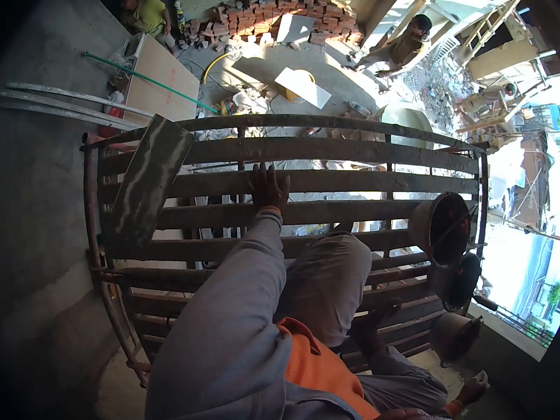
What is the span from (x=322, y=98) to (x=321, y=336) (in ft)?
7.058

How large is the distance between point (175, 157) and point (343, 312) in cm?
59.5

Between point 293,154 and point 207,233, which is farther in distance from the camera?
point 207,233

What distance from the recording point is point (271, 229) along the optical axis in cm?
46.2

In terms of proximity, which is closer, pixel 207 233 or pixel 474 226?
pixel 474 226

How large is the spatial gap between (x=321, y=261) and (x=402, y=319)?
63.5cm

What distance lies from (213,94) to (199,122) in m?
2.044

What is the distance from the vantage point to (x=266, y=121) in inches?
23.69

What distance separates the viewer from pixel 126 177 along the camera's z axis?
48.4 centimetres

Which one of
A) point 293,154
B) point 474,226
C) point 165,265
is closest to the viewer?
point 293,154

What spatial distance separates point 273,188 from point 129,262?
4.109 feet

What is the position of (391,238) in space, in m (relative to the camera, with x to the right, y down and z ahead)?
(0.394, 0.101, 0.688)

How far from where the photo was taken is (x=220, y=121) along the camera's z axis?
591 mm

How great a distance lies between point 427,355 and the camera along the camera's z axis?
2.981 ft

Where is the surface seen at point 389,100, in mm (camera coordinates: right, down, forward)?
(1459, -1508, 2366)

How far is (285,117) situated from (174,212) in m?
0.436

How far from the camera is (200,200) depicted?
1.909 m

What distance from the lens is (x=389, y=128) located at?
0.630 metres

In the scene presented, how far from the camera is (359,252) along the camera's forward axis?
0.434 m

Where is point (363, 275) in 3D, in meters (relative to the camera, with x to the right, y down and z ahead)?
(0.179, 0.141, 0.427)

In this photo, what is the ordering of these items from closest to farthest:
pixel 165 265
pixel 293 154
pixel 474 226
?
pixel 293 154
pixel 474 226
pixel 165 265

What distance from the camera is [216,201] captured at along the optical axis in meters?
2.058
